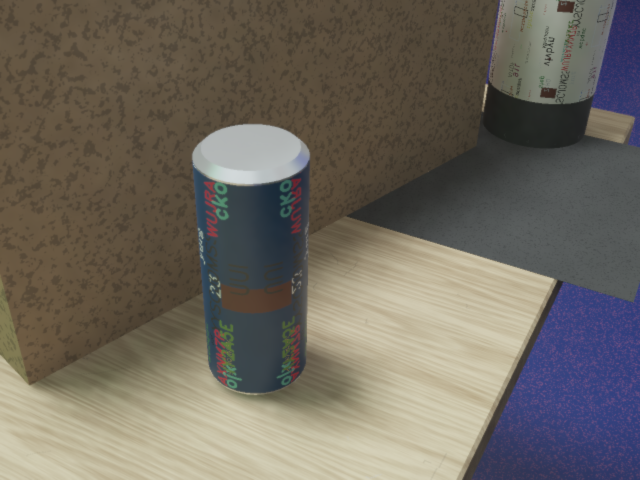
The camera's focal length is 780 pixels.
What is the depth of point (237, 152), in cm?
34.4
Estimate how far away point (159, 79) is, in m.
0.385
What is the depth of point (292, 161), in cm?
34.0
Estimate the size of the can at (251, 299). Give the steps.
Real span ≈ 13.8 cm
Edges: (251, 124), (251, 394)
Apparent span = 394 − 124 = 270 px
